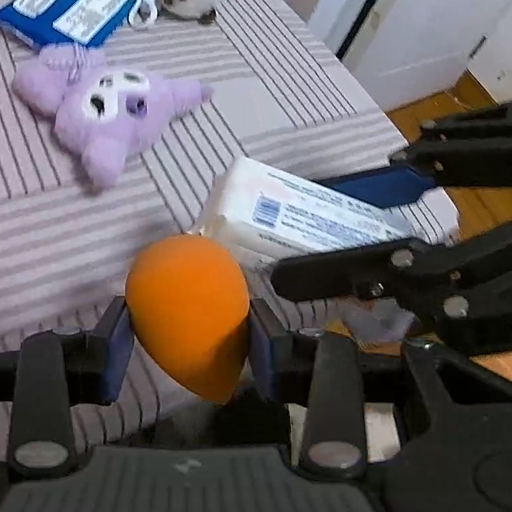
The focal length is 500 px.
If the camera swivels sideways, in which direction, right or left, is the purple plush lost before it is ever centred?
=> right
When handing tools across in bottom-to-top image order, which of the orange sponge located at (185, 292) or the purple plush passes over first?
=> the orange sponge
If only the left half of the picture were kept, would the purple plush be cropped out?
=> no
